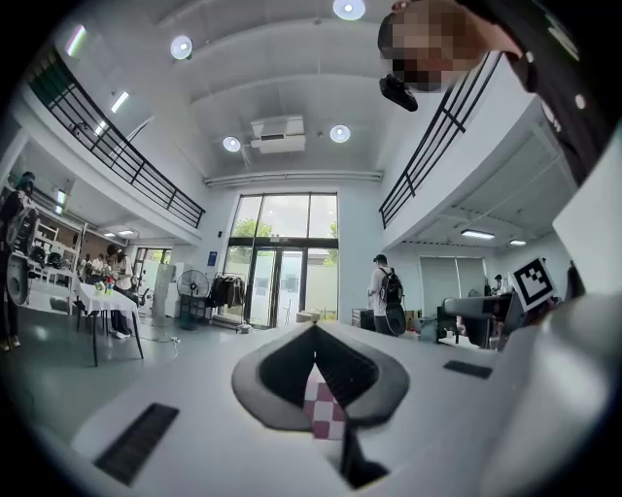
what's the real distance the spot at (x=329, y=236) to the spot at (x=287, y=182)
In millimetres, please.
Straight line: 2370 millimetres.
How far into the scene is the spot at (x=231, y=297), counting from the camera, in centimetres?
Estimated at 339.8 centimetres.
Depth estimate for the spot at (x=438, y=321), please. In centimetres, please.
About 286.1 centimetres.
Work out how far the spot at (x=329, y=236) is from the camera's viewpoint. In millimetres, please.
Roughly 4306 millimetres from the viewpoint.
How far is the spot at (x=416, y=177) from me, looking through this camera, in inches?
Somewhere near 93.7 inches.
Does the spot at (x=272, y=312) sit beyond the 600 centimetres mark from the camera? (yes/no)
no
